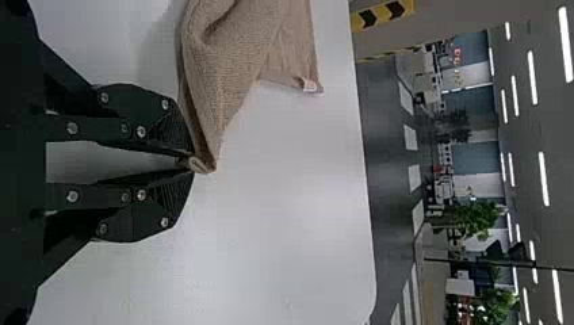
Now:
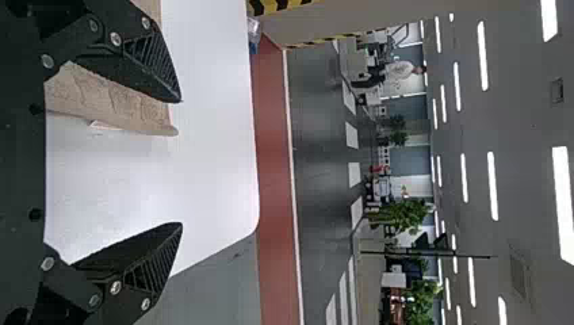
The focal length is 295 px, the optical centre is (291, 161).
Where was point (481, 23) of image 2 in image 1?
[562, 8]
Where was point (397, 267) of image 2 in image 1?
[463, 273]
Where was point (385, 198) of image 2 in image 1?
[448, 200]
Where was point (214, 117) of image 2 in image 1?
[349, 225]
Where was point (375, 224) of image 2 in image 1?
[438, 228]
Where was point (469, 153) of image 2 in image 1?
[548, 152]
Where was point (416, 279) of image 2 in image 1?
[486, 287]
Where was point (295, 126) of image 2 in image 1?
hidden
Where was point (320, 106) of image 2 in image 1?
[378, 113]
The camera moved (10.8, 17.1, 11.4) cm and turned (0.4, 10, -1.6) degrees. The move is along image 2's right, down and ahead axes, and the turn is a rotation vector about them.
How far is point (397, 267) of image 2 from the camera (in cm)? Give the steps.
In image 1: (463, 273)
Lens distortion: small
With the camera's turn undone = (463, 273) rotated by (-0.4, -10, 1.6) degrees = (397, 270)
Disparity in y = 270 - 267 = 3 px, too small to triangulate
Depth: about 1220.5 cm
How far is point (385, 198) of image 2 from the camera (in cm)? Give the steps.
In image 1: (448, 200)
Lens distortion: small
With the camera's turn undone = (448, 200) rotated by (-0.4, -10, 1.6) degrees = (386, 203)
Disparity in y = 203 - 198 = 5 px, too small to triangulate
Depth: about 926.2 cm
